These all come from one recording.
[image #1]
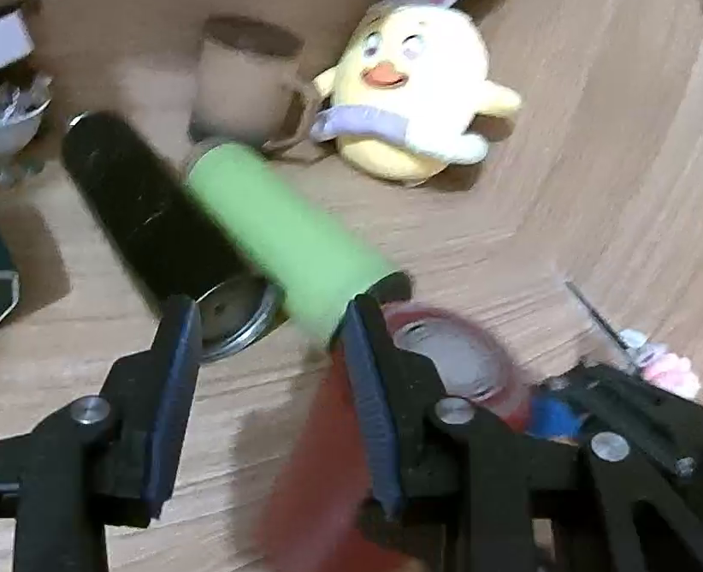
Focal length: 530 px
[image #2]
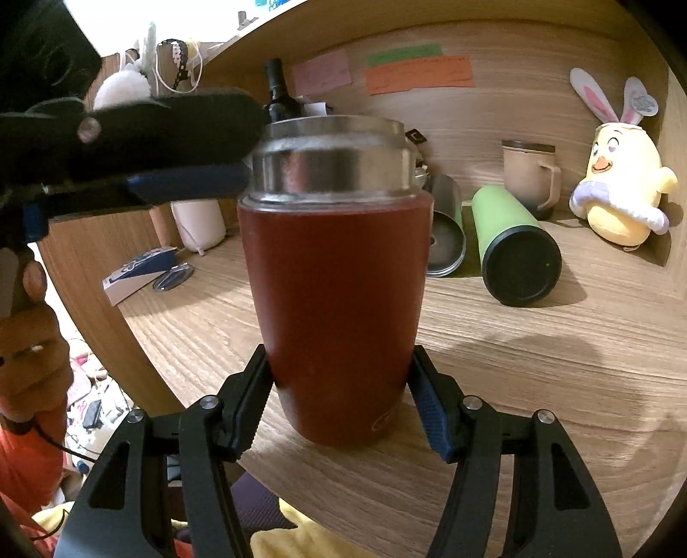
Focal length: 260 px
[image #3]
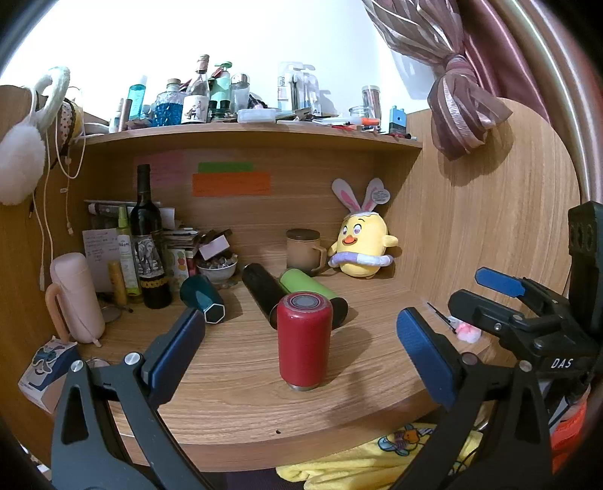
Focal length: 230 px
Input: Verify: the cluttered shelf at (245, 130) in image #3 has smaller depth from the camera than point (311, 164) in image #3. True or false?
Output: True
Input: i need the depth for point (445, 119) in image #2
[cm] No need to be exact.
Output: Approx. 38 cm
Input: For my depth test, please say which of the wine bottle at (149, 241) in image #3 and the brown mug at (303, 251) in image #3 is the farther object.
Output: The brown mug
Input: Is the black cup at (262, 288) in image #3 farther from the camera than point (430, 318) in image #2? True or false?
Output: True
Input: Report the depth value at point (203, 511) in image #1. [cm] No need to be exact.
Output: Approx. 22 cm
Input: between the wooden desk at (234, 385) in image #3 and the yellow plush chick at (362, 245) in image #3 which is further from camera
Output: The yellow plush chick
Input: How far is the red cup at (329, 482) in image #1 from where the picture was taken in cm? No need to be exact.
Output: Approx. 14 cm
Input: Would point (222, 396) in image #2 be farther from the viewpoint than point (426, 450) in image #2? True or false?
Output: False
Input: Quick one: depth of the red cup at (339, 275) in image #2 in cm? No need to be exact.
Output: Approx. 6 cm
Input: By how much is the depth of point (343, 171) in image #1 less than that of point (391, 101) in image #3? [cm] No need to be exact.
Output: 8 cm
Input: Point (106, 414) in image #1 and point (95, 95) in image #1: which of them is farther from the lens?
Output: Point (95, 95) in image #1
